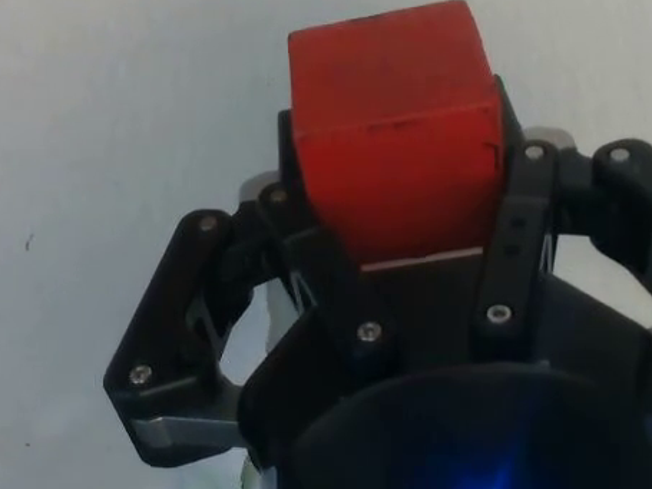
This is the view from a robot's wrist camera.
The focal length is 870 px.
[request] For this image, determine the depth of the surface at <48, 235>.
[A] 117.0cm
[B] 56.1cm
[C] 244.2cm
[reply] B
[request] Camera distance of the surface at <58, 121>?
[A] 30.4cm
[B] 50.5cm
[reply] B
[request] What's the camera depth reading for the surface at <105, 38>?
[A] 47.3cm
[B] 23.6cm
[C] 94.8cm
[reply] A
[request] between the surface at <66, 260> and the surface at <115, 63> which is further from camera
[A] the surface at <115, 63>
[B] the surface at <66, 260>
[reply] B
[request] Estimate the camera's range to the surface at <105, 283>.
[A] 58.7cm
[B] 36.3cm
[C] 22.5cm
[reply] A
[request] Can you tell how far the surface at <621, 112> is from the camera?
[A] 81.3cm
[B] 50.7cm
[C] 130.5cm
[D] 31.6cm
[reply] B
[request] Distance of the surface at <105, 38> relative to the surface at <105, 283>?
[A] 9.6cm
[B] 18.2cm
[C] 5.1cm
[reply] B
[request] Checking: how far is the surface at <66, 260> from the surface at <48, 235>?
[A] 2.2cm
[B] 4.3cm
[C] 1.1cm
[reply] A
